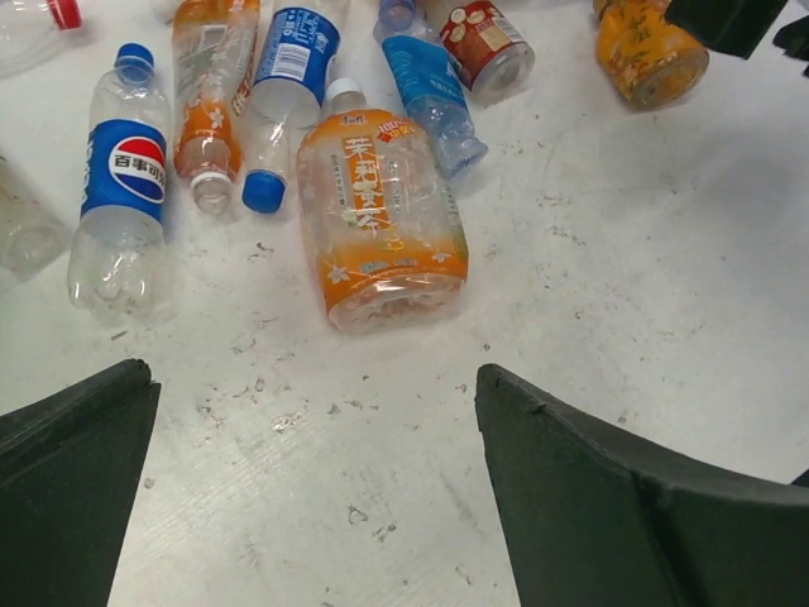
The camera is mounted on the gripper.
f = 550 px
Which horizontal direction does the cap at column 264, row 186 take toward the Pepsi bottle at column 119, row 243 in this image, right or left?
left

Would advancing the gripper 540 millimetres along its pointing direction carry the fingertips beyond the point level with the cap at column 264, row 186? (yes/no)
yes

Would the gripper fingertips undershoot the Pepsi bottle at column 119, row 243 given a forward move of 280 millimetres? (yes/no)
no

